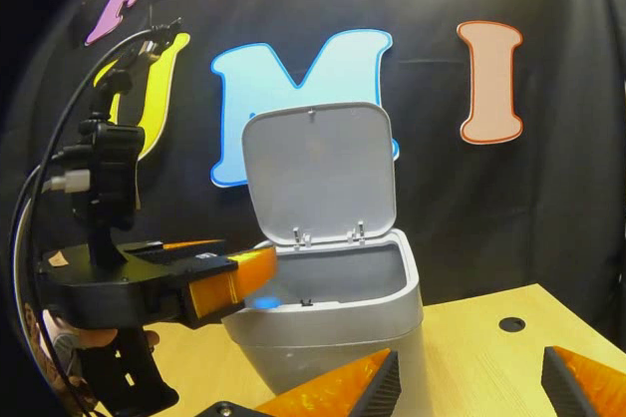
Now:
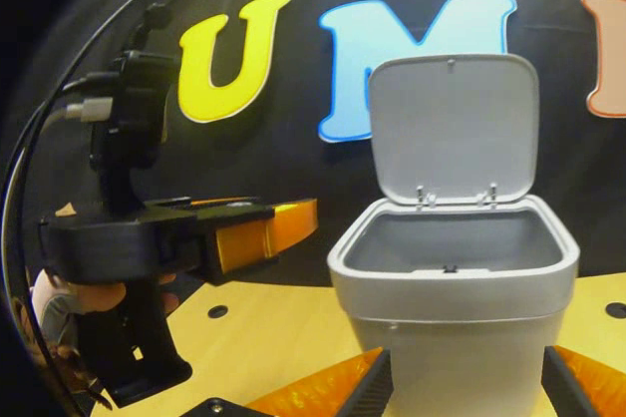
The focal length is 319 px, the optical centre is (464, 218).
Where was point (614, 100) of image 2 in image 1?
[487, 127]
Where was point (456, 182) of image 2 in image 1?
[327, 222]
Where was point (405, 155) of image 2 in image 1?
[279, 200]
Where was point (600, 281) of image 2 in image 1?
[493, 298]
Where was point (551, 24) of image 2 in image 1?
[426, 57]
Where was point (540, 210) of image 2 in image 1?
[400, 243]
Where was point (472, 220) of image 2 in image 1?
[345, 256]
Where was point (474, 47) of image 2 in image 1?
[348, 88]
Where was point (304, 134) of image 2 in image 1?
[200, 179]
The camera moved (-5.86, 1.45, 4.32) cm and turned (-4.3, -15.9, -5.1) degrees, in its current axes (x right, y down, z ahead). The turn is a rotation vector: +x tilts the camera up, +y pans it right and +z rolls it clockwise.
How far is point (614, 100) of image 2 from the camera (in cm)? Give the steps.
Same point in image 1: (487, 127)
Lens distortion: too large to triangulate
Depth ≈ 55.8 cm
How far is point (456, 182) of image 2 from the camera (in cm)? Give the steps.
Same point in image 1: (327, 222)
Lens distortion: too large to triangulate
Depth ≈ 40.1 cm
